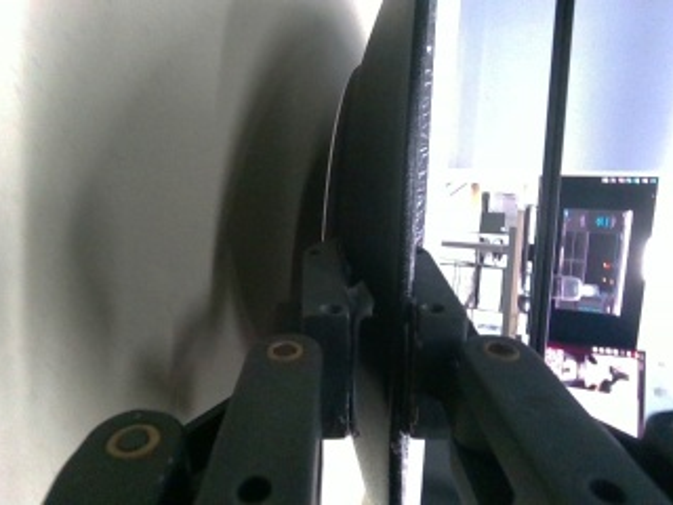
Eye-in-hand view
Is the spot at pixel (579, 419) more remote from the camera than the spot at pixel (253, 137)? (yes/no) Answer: no
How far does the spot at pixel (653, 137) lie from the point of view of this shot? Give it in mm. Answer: about 1684 millimetres
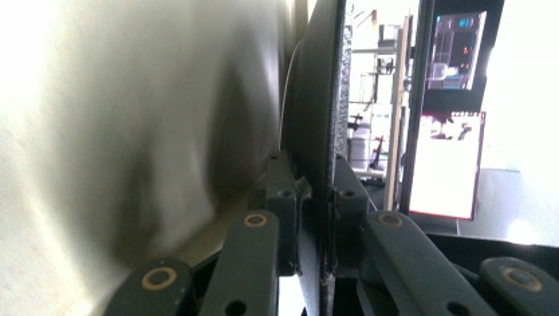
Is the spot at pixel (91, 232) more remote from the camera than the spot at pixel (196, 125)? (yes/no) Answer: no
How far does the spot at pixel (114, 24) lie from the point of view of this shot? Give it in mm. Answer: about 86 millimetres
